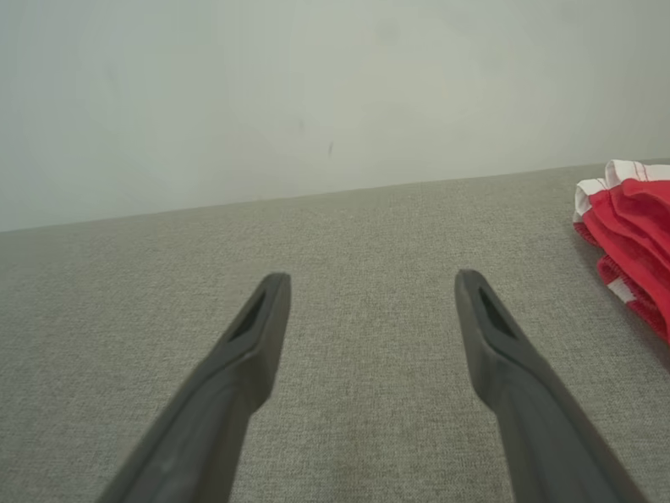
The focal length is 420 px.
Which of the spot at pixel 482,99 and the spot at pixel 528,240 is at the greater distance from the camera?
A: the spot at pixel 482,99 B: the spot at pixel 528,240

A

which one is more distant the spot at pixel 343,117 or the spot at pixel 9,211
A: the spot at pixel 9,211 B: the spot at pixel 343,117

A

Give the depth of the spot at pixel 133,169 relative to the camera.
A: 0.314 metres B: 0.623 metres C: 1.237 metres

B

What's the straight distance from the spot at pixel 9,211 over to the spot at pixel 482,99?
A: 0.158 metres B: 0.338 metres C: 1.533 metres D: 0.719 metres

D

